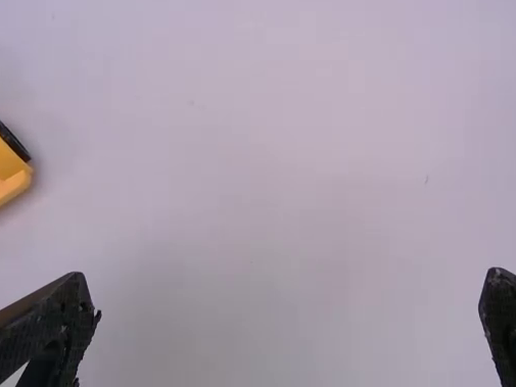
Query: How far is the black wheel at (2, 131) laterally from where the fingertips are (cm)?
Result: The arm's lateral step to align the jaws with the black wheel at (2, 131) is 13.2 cm left.
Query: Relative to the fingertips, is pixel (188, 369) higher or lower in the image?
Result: In the image, pixel (188, 369) appears lower than the fingertips.
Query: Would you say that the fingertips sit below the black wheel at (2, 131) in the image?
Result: Yes.
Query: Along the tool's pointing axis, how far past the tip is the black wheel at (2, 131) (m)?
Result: The remaining forward travel before the fingers are even with the black wheel at (2, 131) is 0.098 m.
